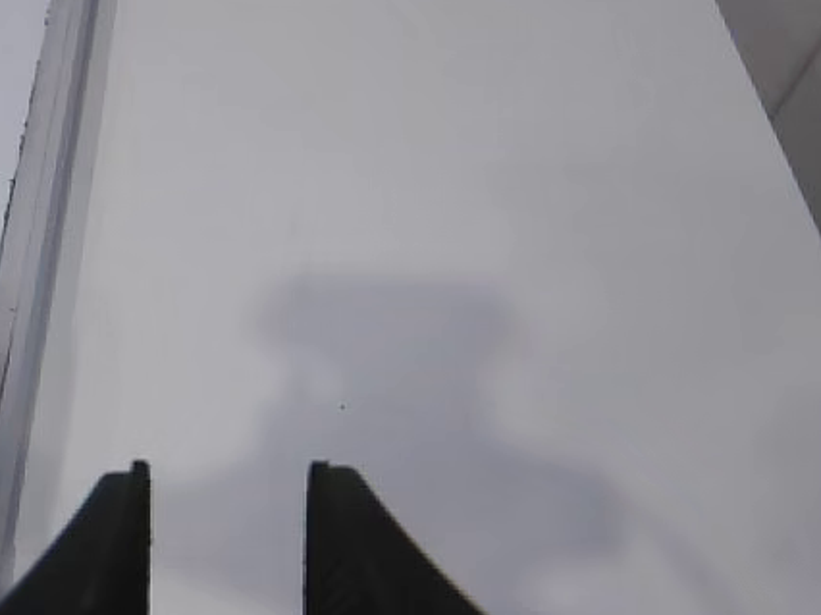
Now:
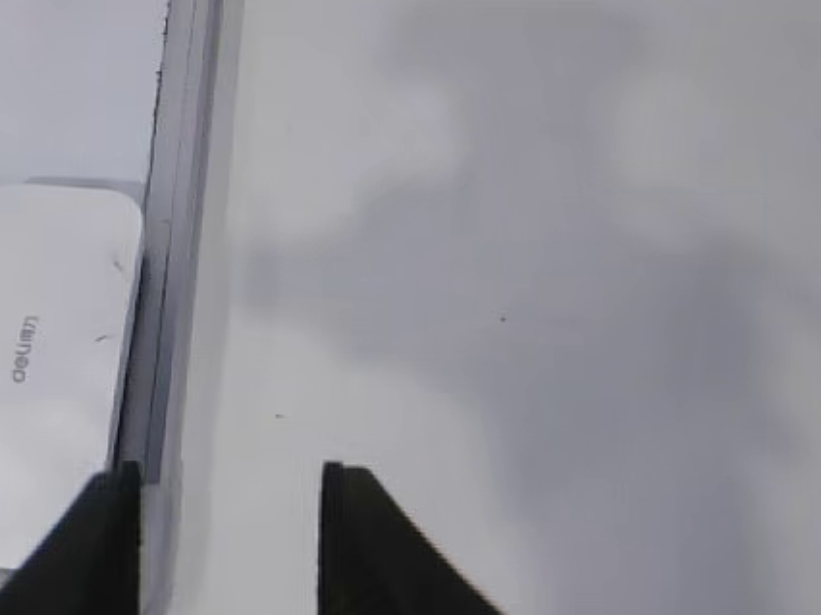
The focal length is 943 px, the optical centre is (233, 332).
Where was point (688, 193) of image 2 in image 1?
[505, 298]
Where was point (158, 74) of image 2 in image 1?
[12, 181]
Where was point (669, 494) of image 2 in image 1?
[506, 570]
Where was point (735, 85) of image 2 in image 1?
[538, 210]
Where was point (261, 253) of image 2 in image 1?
[106, 345]
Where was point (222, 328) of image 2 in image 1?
[64, 416]
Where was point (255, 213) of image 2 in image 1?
[102, 308]
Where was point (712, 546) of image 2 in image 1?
out of view
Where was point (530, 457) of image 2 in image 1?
hidden
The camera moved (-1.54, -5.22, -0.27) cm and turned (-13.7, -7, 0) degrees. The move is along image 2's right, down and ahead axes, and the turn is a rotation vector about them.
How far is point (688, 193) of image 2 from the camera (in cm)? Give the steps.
In image 1: (505, 298)
Lens distortion: small
Without the rotation = (505, 298) rotated by (13.7, 7, 0) degrees = (649, 58)
Parallax in y = 58 − 193 = -135 px
Pixels from centre = 58 − 332 = -274 px
Depth = (focal length × move down − pixels from centre × move ahead) / parallax = (943 × (-5.22) − (-274) × (-0.27)) / (-135) = (-4922.46 − 73.98) / (-135) = -4996.44 / (-135) = 37.0 cm
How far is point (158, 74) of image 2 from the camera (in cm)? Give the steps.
In image 1: (12, 181)
Lens distortion: small
Without the rotation = (12, 181) rotated by (13.7, 7, 0) degrees = (120, -58)
Parallax in y = -58 − 74 = -132 px
Pixels from centre = -58 − 332 = -390 px
Depth = (focal length × move down − pixels from centre × move ahead) / parallax = (943 × (-5.22) − (-390) × (-0.27)) / (-132) = (-4922.46 − 105.3) / (-132) = -5027.76 / (-132) = 38.1 cm
